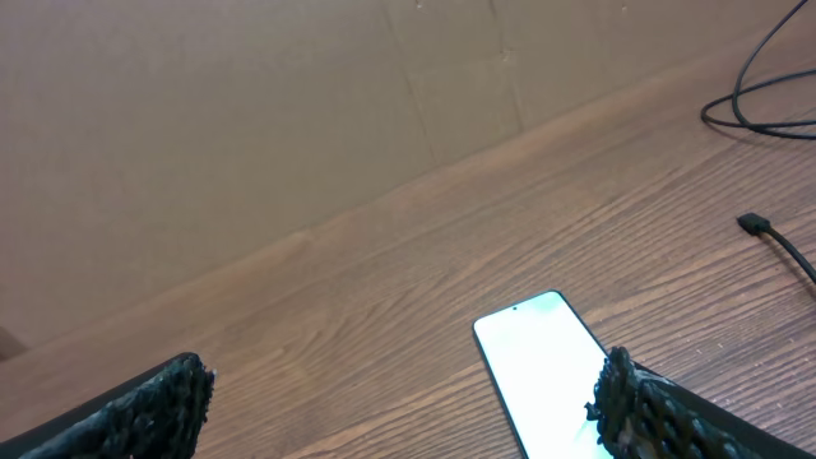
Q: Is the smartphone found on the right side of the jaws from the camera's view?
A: Yes.
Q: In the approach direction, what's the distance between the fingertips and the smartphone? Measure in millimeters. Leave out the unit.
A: 156
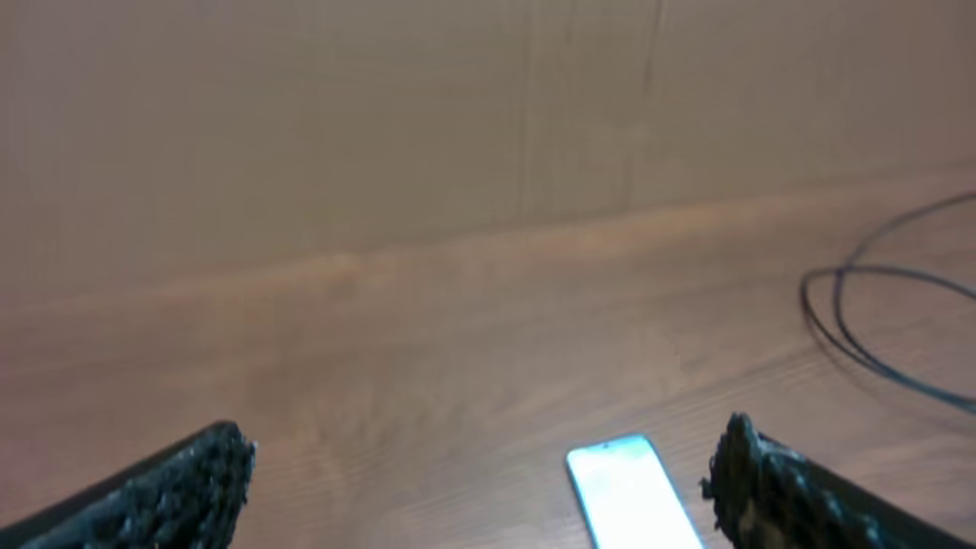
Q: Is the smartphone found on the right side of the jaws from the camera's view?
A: Yes.
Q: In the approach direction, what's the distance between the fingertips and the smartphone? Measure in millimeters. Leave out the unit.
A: 193
